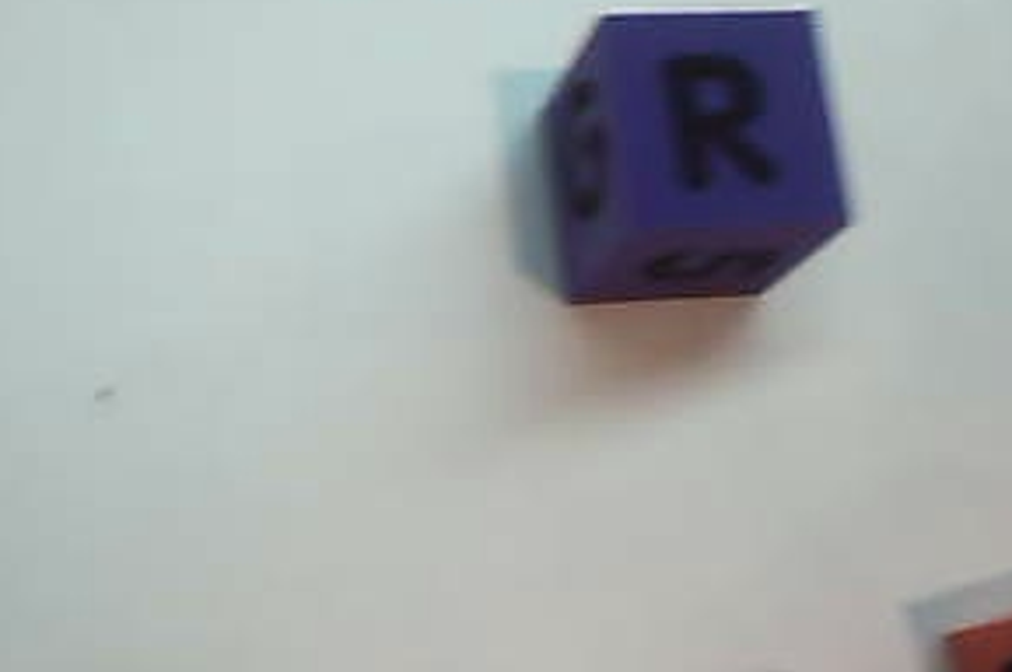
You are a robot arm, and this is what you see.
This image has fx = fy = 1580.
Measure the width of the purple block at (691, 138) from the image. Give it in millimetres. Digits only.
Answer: 66
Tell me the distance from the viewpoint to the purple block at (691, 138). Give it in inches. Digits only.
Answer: 13.1
